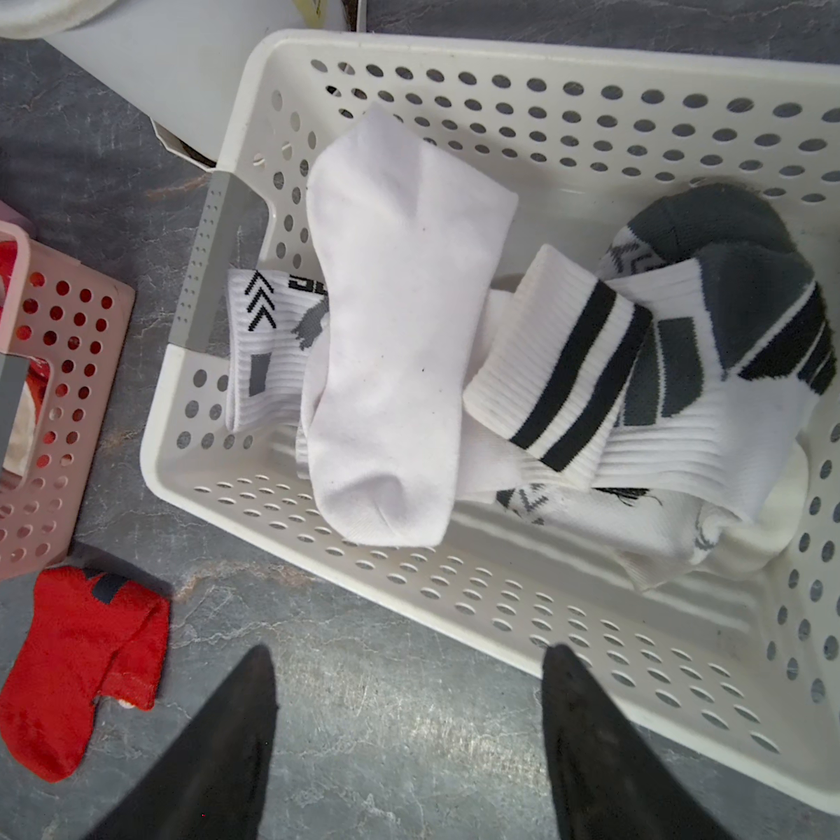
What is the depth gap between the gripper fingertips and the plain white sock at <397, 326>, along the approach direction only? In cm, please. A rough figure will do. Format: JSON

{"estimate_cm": 13}

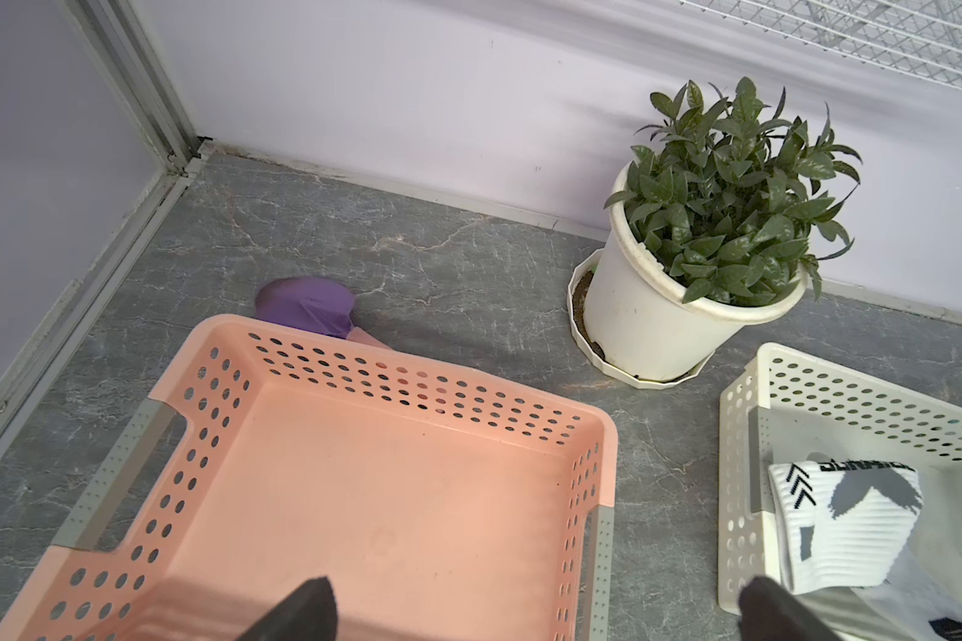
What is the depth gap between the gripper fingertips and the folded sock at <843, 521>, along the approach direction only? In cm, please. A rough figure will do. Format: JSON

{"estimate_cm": 18}

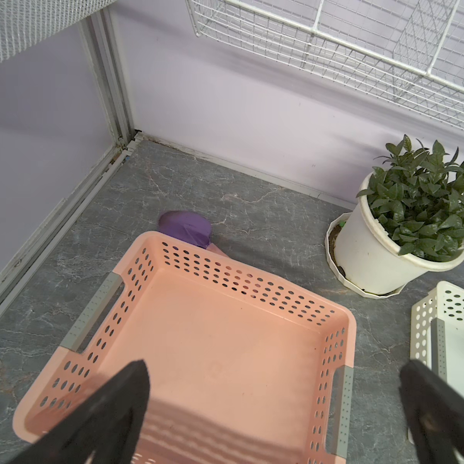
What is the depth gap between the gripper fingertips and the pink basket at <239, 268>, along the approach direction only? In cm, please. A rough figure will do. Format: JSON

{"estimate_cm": 22}

